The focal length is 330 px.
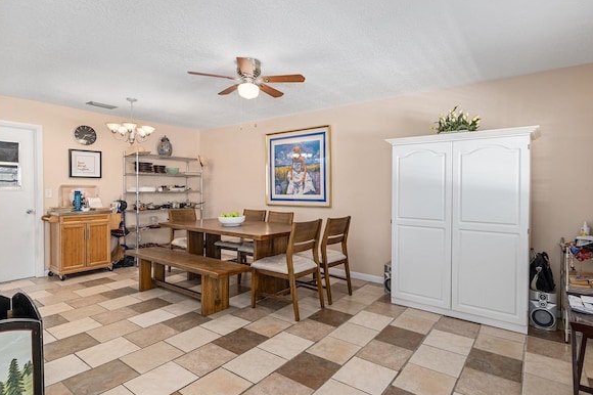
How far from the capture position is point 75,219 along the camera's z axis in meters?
4.55

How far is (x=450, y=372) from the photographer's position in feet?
7.21

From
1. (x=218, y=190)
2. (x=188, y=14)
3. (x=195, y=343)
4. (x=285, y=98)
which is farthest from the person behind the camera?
(x=218, y=190)

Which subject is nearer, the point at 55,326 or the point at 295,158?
the point at 55,326

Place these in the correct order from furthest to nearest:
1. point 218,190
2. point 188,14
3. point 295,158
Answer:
point 218,190
point 295,158
point 188,14

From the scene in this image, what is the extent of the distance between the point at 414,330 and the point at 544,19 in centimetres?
258

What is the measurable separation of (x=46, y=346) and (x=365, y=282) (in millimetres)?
3317

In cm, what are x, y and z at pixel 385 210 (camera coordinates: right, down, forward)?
(117, 16, 420)

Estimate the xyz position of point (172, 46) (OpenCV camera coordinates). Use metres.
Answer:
(-1.02, -1.25, 2.73)

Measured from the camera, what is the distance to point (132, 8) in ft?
7.19

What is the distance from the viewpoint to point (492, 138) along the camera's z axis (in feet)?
9.35

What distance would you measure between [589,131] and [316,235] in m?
2.74

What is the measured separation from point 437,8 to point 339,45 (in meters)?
0.80

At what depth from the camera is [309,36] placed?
2523mm

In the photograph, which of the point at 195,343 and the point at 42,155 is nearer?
the point at 195,343

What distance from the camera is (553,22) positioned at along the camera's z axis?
7.32 feet

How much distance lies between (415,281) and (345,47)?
7.76 feet

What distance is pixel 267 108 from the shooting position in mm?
4824

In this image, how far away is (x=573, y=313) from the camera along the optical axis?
1774 millimetres

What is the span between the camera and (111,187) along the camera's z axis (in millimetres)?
5388

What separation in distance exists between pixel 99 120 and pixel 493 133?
540 centimetres

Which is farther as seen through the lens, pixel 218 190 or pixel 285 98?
pixel 218 190

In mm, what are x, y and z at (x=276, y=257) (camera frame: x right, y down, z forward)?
(-208, 635, 3482)
